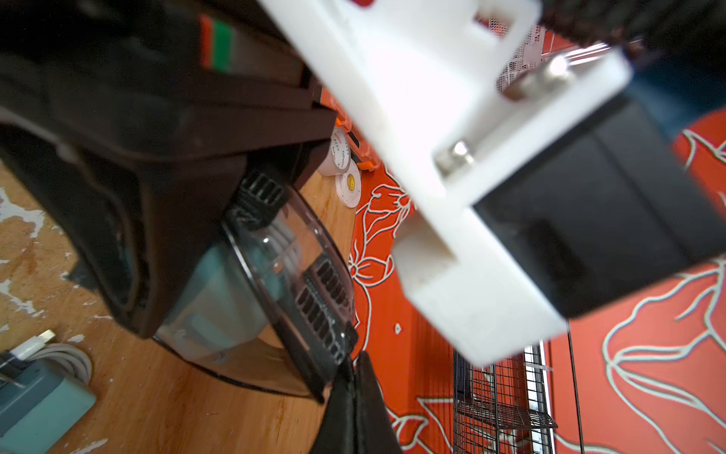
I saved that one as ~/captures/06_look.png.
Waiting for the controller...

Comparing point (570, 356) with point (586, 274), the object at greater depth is point (570, 356).
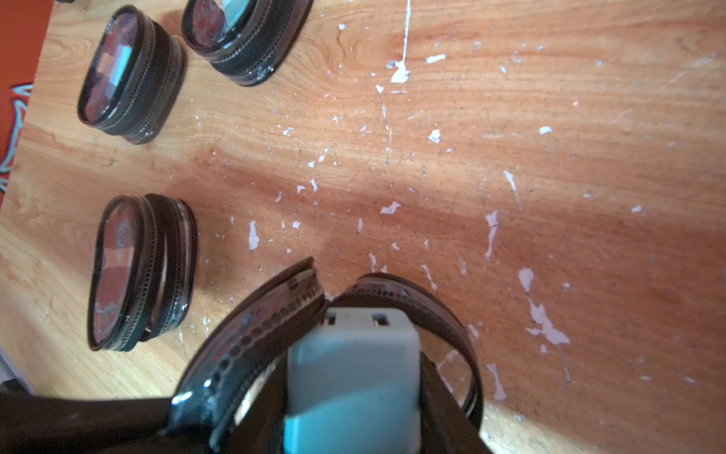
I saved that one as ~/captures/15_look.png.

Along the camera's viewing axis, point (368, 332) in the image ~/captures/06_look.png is 62.1 centimeters out.
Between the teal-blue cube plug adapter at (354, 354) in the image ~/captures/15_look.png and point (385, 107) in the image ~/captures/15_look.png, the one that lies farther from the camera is point (385, 107) in the image ~/captures/15_look.png.
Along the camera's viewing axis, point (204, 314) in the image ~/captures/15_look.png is 19.4 centimeters out.
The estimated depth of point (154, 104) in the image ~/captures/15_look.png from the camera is 22.6 centimeters.
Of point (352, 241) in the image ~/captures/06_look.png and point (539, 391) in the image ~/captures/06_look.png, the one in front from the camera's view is point (539, 391) in the image ~/captures/06_look.png.
